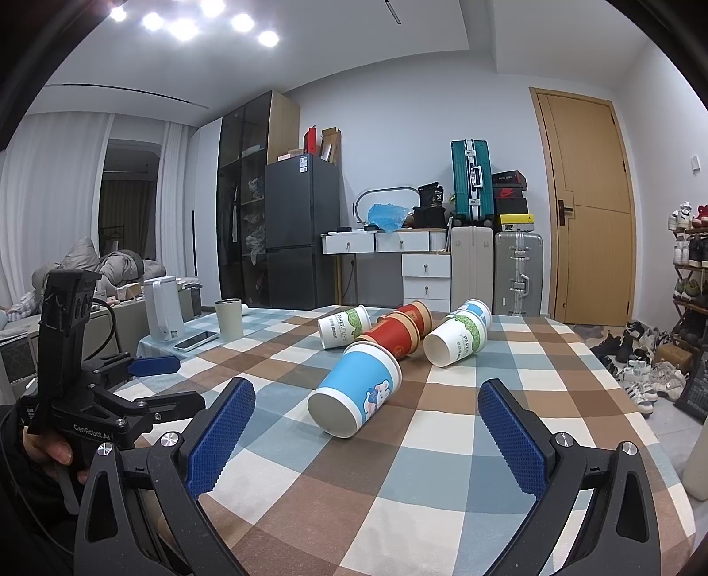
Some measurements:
Q1. When the blue paper cup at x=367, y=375 is moved to the smartphone, does it go right or left in the photo?
1. left
2. right
A1. 1.

Q2. Is the blue paper cup too broad to fit between fingers with a 8cm opening?
1. No
2. Yes
A2. 1.

Q3. Toward the blue paper cup: does the smartphone go closer to the camera or farther from the camera?
1. farther
2. closer
A3. 2.

